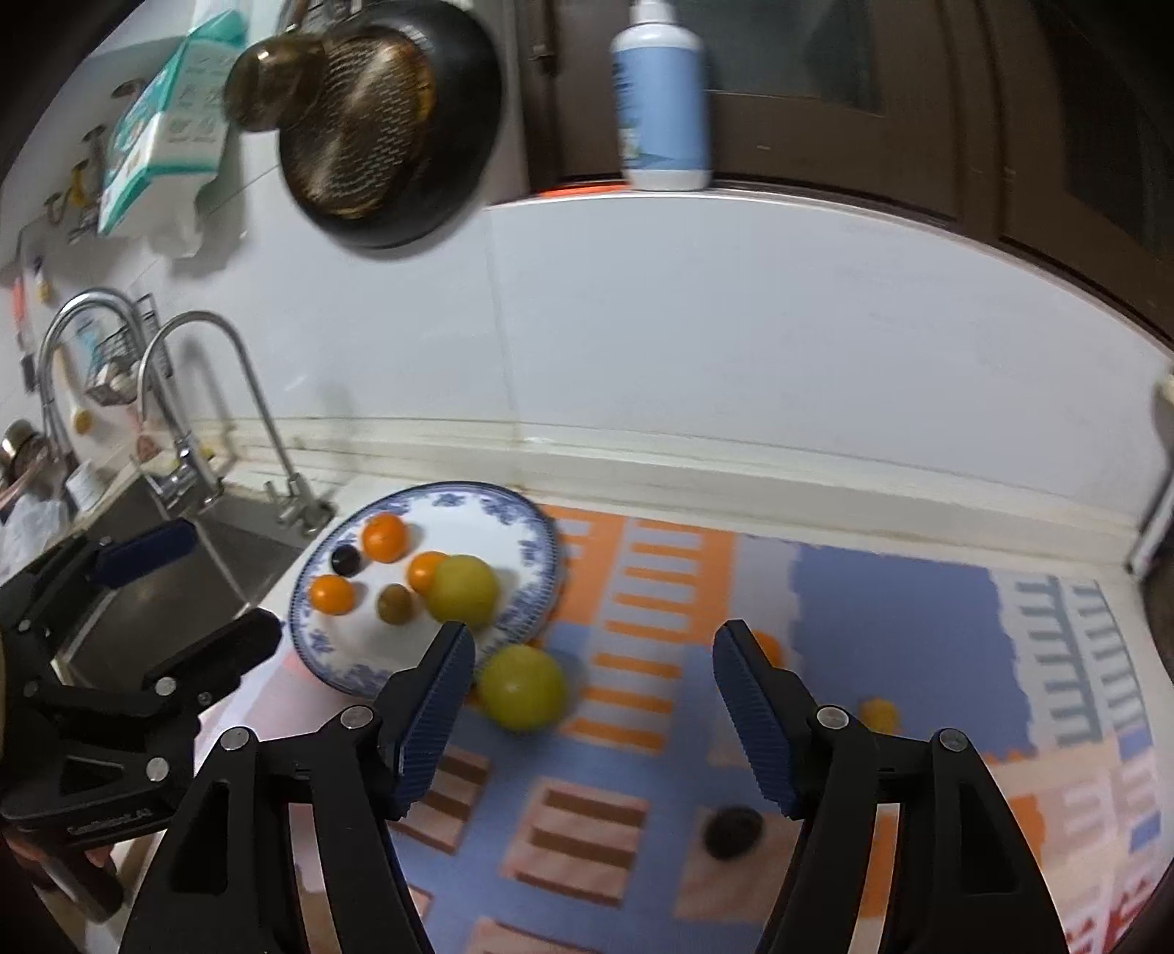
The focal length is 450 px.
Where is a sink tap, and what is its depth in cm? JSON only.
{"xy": [299, 505], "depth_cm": 38.8}
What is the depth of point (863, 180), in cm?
23.2
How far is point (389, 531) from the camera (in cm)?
33.0
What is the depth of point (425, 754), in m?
0.075
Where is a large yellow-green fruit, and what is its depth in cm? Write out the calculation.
Location: (462, 591)
Edges: (431, 582), (497, 599)
Size in the image = sqrt((497 - 431)^2 + (599 - 582)^2) = 68 px
Actual size ≈ 4.3 cm
Distance from the camera = focal length * actual size / size in the image = 450 * 4.3 / 68 = 28.5 cm
